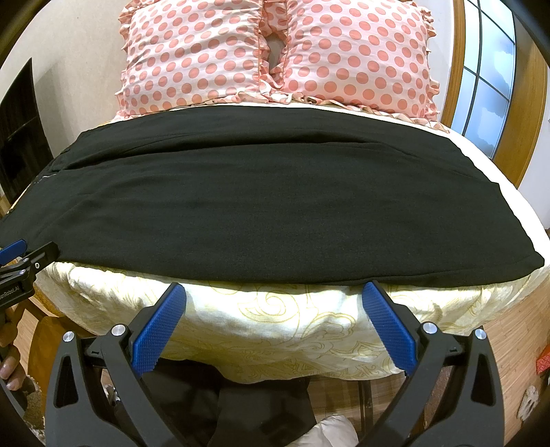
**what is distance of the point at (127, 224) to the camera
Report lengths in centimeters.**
Approximately 14.2 centimeters

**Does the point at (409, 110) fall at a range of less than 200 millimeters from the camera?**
No

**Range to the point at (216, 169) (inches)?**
Approximately 7.4 inches

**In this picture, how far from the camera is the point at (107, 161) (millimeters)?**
Approximately 235 millimeters

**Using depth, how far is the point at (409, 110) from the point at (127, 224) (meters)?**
Approximately 0.571 meters

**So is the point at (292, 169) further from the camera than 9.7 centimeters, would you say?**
Yes

